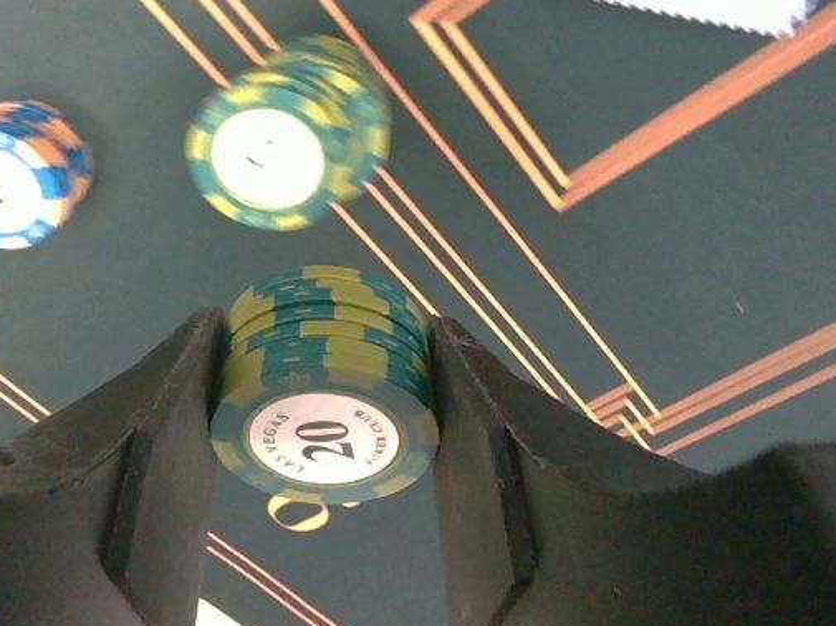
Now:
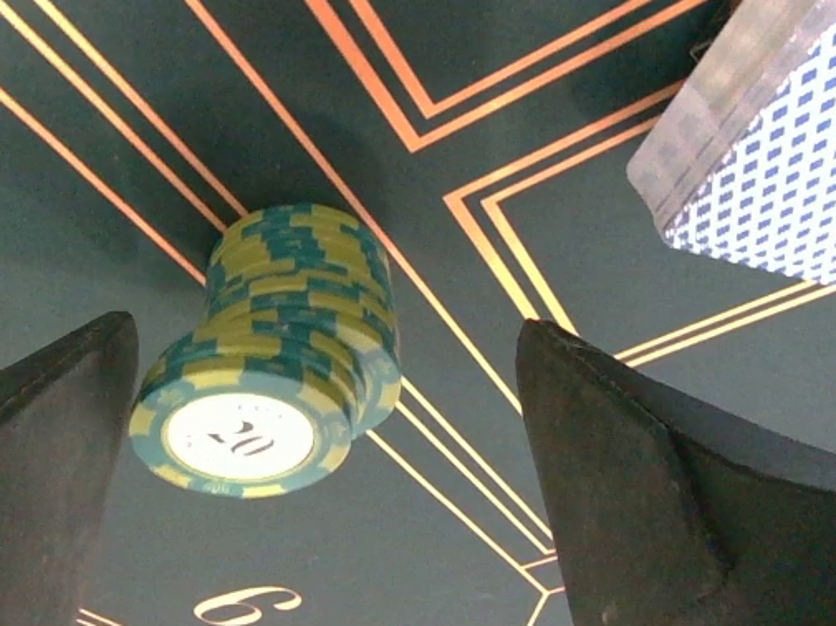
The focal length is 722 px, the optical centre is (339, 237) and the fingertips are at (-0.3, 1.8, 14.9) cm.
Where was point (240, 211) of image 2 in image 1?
[272, 45]
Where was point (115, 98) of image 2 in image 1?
out of view
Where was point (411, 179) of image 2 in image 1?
[388, 6]
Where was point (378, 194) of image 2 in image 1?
[367, 21]
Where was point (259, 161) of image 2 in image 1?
[282, 3]
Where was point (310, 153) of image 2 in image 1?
out of view
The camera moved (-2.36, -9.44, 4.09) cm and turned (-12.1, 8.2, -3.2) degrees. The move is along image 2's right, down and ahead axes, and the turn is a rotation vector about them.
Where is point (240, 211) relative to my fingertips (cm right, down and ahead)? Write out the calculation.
Same point in image 1: (272, 45)
Lens distortion: small
With the camera's turn undone = (272, 45) rotated by (12.1, -8.2, 3.2) degrees = (172, -145)
Shift in y = -145 - 211 = -356 px
Pixels from centre = -145 - 237 = -382 px
Depth = (focal length · move down - pixels from centre · move ahead) / shift = (722 · (-9.44) - (-382) · 4.09) / (-356) = (-6815.68 - (-1562.38)) / (-356) = -5253.3 / (-356) = 14.8 cm
Right of the camera = (x - centre x) · depth / focal length = (240 - 339) · 14.8 / 722 = -2.0 cm
Down from the camera = (y - centre y) · depth / focal length = (211 - 237) · 14.8 / 722 = -0.5 cm
From the fingertips = (right, down, depth) - fingertips = (-2.0, -0.5, 14.8) - (-0.3, 1.8, 14.9) = (-1.7, -2.3, -0.1) cm
Between the fingers? no
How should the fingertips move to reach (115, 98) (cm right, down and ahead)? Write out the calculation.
Same point in image 1: out of view, so can't triangulate
Estimated depth ≈ 13.0 cm
Right of the camera = (x - centre x) · depth / focal length = (115 - 339) · 13.0 / 722 = -4.0 cm
Down from the camera = (y - centre y) · depth / focal length = (98 - 237) · 13.0 / 722 = -2.5 cm
From the fingertips = (right, down, depth) - fingertips = (-4.0, -2.5, 13.0) - (-0.3, 1.8, 14.9) = (-3.7, -4.3, -1.9) cm
Between the fingers? no
